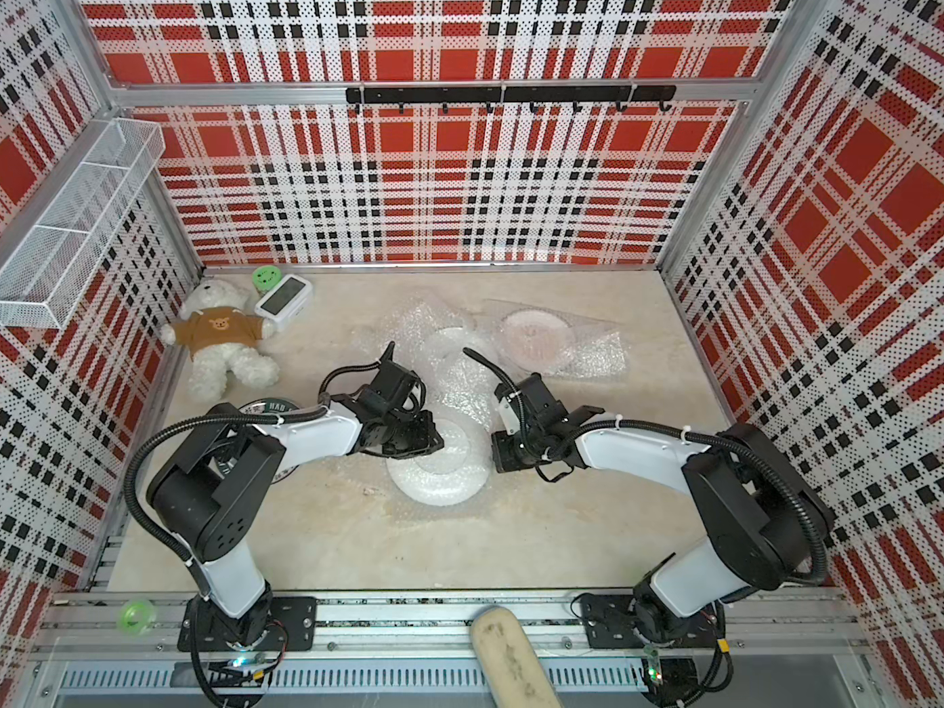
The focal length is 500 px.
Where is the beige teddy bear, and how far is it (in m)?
(225, 337), 1.030 m
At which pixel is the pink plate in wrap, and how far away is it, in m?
(537, 341), 1.085 m
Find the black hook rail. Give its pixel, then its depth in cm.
(488, 98), 89.4 cm
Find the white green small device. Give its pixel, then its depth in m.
(278, 305), 1.100 m
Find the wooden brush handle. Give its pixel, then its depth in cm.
(515, 673), 67.2 cm
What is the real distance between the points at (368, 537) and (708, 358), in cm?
84.1
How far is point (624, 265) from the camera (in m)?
1.263
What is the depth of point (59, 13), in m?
0.794
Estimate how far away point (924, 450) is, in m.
0.649
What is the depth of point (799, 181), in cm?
85.5
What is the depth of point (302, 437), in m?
0.555
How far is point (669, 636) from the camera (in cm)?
67.3
